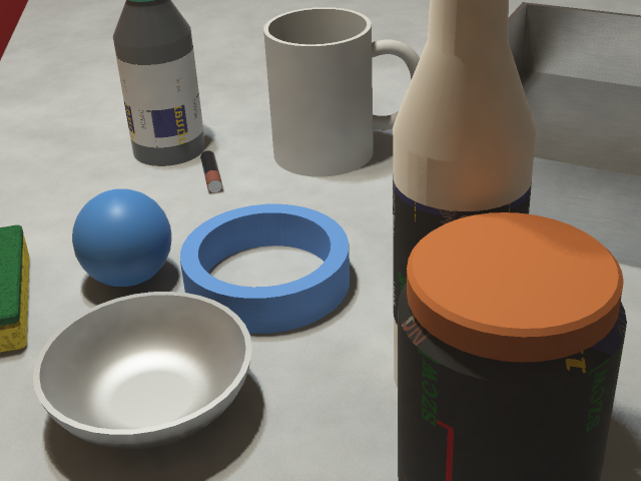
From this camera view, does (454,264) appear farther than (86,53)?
No

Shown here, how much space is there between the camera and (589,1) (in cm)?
91.6

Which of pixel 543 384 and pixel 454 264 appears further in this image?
pixel 454 264

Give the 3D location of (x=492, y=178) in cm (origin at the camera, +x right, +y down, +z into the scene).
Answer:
(6.9, -2.5, 38.0)

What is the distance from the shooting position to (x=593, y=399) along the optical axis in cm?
33.9

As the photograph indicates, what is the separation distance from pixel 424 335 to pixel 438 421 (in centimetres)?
3.4

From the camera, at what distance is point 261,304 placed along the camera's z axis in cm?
49.8

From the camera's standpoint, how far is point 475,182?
380 millimetres

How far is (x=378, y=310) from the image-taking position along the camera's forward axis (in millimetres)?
523

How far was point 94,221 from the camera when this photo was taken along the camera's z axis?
519mm

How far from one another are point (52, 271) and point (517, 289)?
0.329m

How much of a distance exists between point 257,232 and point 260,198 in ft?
0.194

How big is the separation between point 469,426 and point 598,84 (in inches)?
18.87

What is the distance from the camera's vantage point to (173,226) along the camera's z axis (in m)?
0.605

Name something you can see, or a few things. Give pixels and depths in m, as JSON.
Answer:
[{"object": "jar", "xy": [508, 352], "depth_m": 0.322}, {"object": "bowl", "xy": [143, 369], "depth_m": 0.483}, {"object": "ball", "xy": [121, 237], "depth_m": 0.516}]

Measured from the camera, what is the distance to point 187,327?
1.610ft

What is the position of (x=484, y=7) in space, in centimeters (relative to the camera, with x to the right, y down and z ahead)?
(6.2, -8.8, 35.6)
